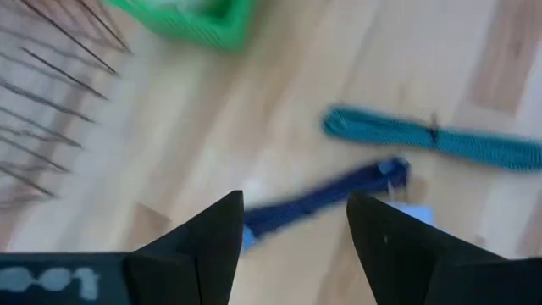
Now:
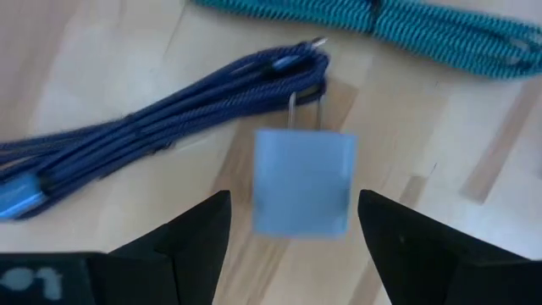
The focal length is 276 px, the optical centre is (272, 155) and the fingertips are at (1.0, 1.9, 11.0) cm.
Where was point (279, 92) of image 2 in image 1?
[383, 183]
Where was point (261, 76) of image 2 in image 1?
[371, 174]
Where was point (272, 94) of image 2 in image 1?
[378, 184]
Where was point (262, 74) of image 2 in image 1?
[372, 173]
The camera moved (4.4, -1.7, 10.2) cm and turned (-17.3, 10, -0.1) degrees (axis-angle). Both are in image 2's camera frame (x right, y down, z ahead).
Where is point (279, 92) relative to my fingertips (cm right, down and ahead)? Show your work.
Same point in image 1: (383, 183)
Lens distortion: small
Corrected for the turn = (383, 183) rotated by (17.3, -10, 0.1) degrees = (331, 99)
Shift in x = 331 − 279 = 52 px
Pixels from centre = 331 − 272 = 59 px
Depth = (focal length × move right − pixels from centre × move ahead) ÷ shift = (276 × 4.4 − 59 × 10.2) ÷ 52 = (1214.4 − 601.8) ÷ 52 = 612.6 ÷ 52 = 11.8 cm
Right of the camera = (x − centre x) × depth ÷ focal length = (279 − 272) × 11.8 ÷ 276 = 0.3 cm
Down from the camera = (y − centre y) × depth ÷ focal length = (92 − 155) × 11.8 ÷ 276 = -2.7 cm
From the fingertips = (right, down, depth) − fingertips = (0.3, -2.7, 11.8) − (1.0, 1.9, 11.0) = (-0.7, -4.6, 0.8) cm
Is that point where the fingertips would close? no
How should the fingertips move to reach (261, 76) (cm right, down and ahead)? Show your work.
Same point in image 1: (371, 174)
Lens distortion: small
Corrected for the turn = (371, 174) rotated by (17.3, -10, 0.1) degrees = (321, 90)
Shift in x = 321 − 261 = 60 px
Pixels from centre = 321 − 272 = 49 px
Depth = (focal length × move right − pixels from centre × move ahead) ÷ shift = (276 × 4.4 − 49 × 10.2) ÷ 60 = (1214.4 − 499.8) ÷ 60 = 714.6 ÷ 60 = 11.9 cm
Right of the camera = (x − centre x) × depth ÷ focal length = (261 − 272) × 11.9 ÷ 276 = -0.5 cm
Down from the camera = (y − centre y) × depth ÷ focal length = (76 − 155) × 11.9 ÷ 276 = -3.4 cm
From the fingertips = (right, down, depth) − fingertips = (-0.5, -3.4, 11.9) − (1.0, 1.9, 11.0) = (-1.5, -5.3, 0.9) cm
Is that point where the fingertips would close? no
